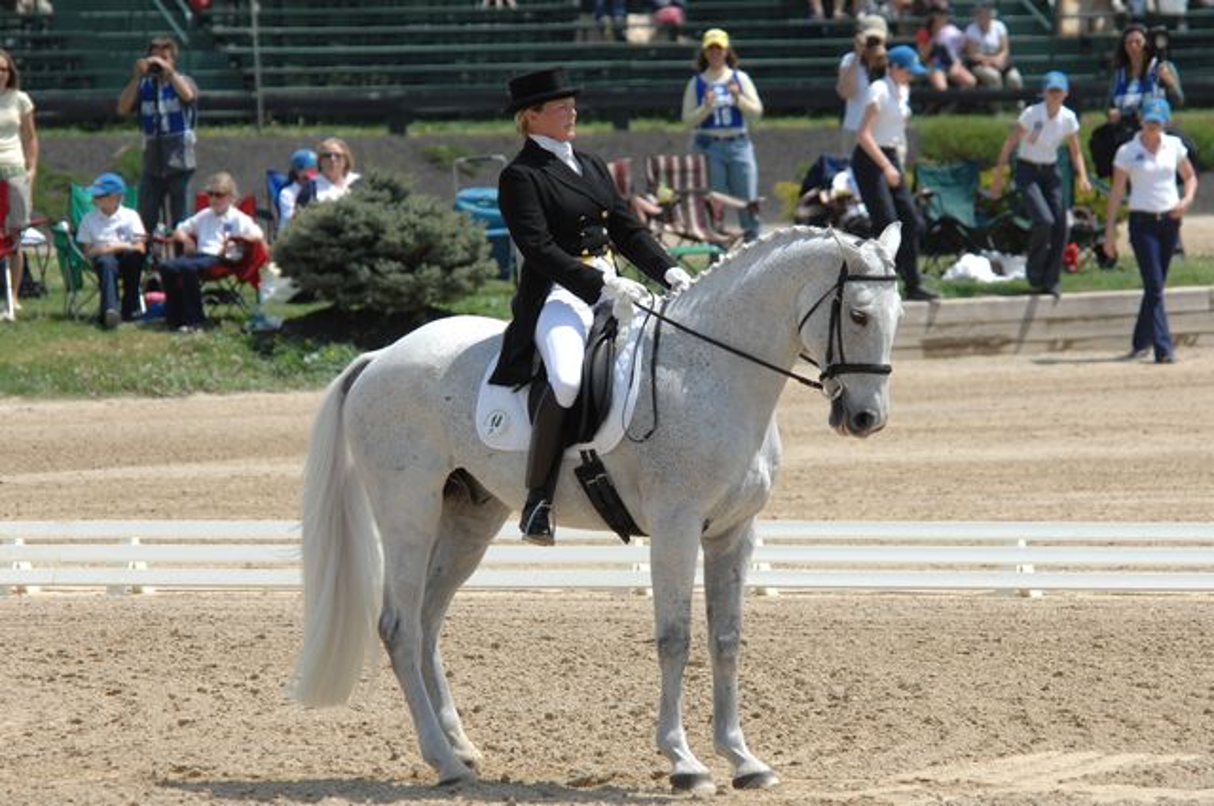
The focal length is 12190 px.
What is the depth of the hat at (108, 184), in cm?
7760.0
